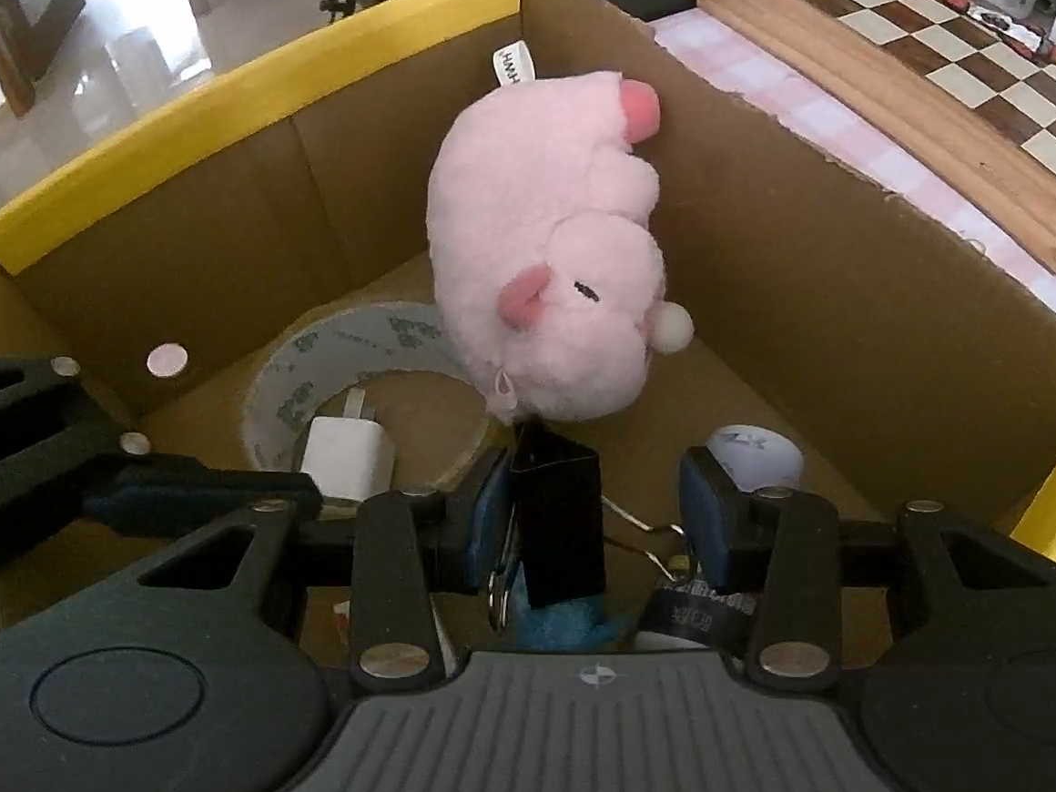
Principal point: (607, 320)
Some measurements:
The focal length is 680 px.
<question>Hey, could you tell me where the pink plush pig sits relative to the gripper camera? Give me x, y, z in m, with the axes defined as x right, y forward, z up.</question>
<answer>(-0.012, 0.169, 0.012)</answer>
